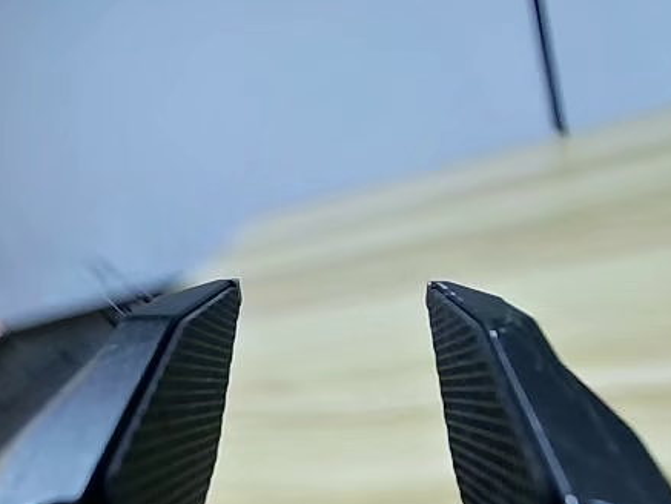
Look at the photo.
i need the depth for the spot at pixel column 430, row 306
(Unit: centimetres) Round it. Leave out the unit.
10

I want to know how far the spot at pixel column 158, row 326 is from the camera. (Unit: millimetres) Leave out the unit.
71

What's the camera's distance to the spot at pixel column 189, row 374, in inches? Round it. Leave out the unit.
3

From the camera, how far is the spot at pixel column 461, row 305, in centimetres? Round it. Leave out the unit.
8

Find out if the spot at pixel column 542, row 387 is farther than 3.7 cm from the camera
yep

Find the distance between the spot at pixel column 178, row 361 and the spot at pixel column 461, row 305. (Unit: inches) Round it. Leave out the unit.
2

